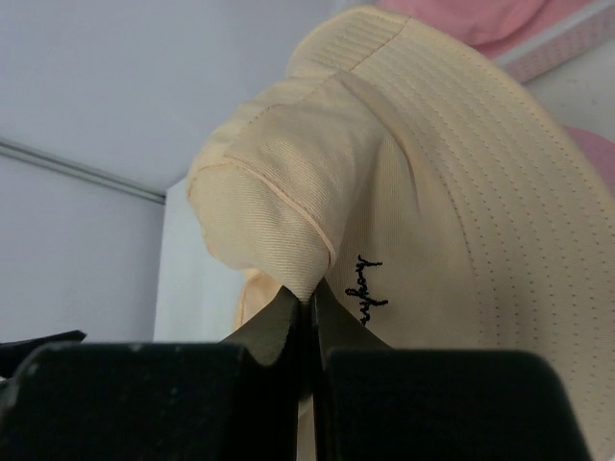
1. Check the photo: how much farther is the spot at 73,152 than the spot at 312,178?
0.741 m
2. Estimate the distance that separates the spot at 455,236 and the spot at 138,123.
0.786 m
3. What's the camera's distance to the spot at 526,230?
0.173 m
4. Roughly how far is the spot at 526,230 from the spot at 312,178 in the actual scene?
0.111 m
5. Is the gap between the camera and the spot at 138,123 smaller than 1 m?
yep
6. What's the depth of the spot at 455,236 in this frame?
0.179 m
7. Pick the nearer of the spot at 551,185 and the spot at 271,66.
the spot at 551,185
